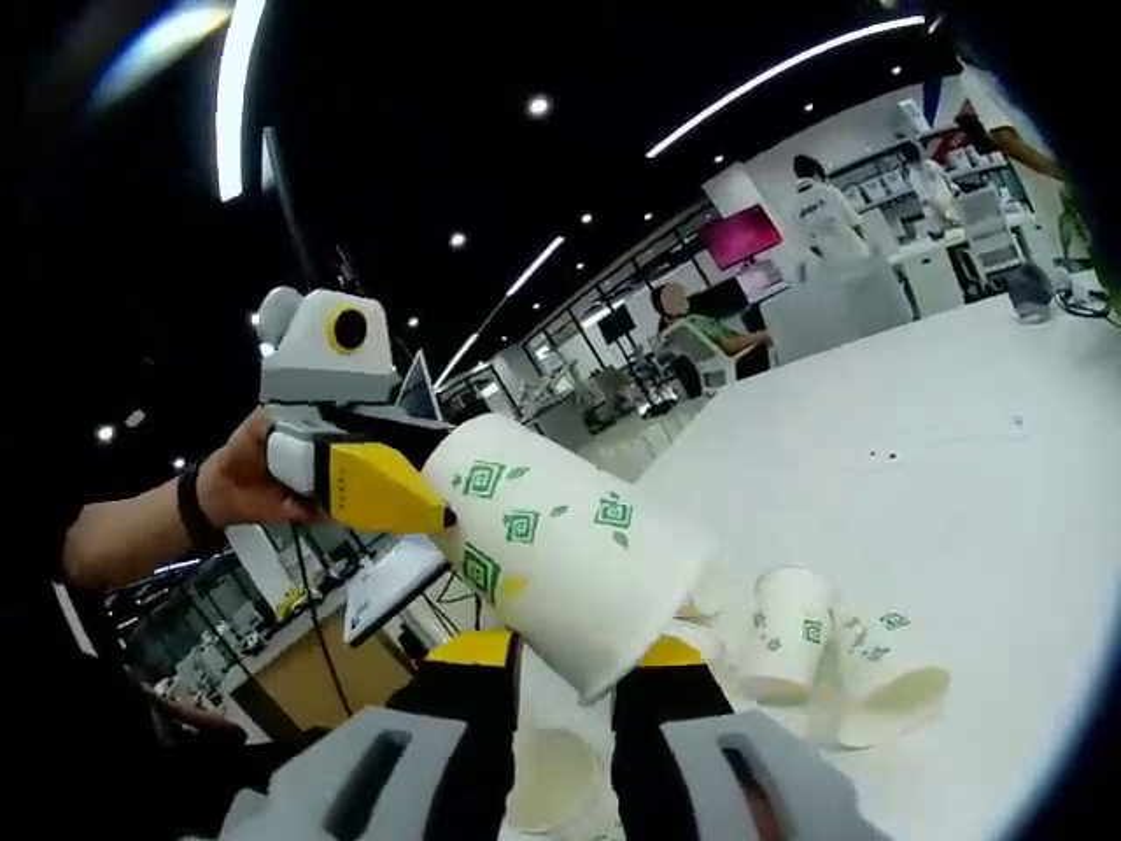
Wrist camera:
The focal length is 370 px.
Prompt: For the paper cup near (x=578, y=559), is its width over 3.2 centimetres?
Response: Yes

